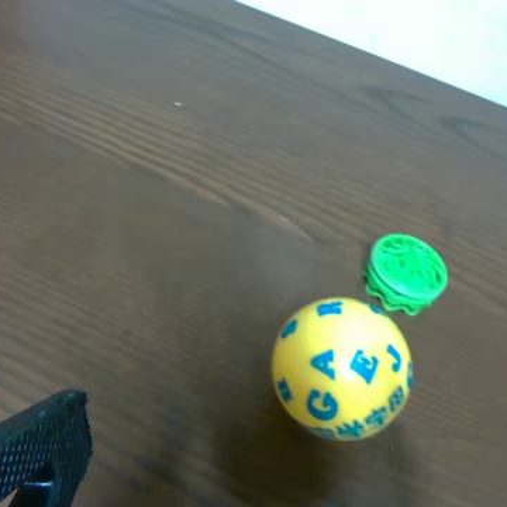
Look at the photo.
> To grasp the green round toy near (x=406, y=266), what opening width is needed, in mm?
50 mm, roughly.
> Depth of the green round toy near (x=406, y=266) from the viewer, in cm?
I'd estimate 29.0 cm.
